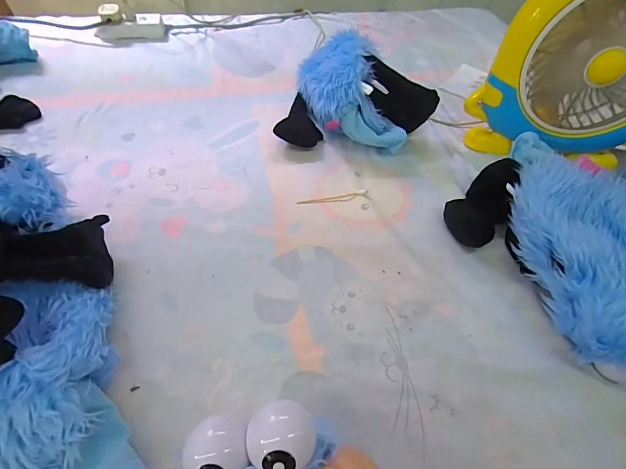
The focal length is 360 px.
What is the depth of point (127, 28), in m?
0.709
